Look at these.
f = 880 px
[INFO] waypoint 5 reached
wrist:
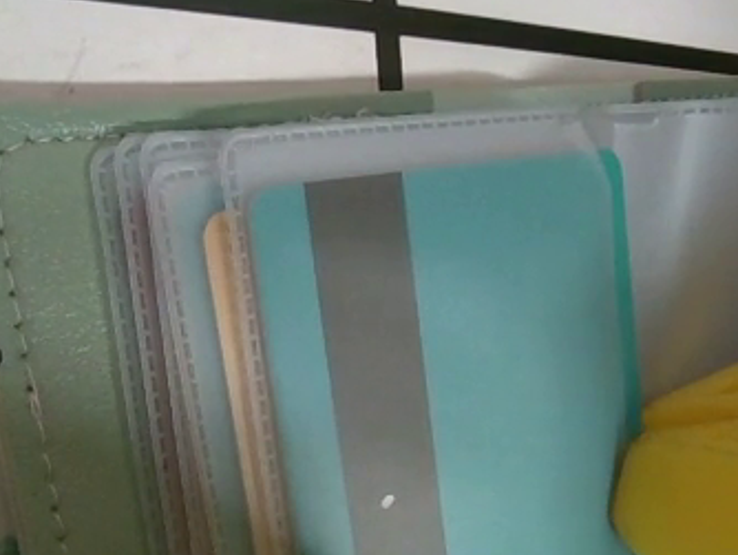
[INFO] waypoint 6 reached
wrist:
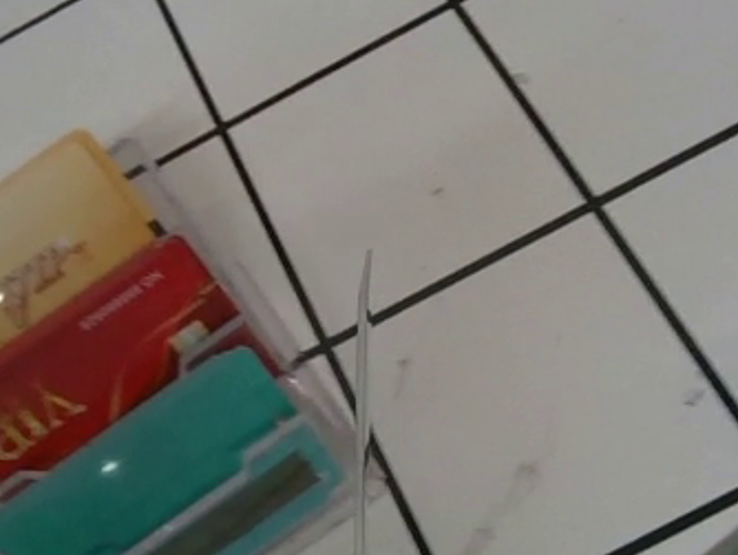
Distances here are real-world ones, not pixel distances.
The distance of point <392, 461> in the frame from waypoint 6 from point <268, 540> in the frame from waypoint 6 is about two inches.
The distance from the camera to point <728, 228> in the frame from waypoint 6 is eleven inches.
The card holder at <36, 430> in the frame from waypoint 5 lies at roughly three inches from the camera.
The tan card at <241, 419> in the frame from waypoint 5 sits three inches from the camera.
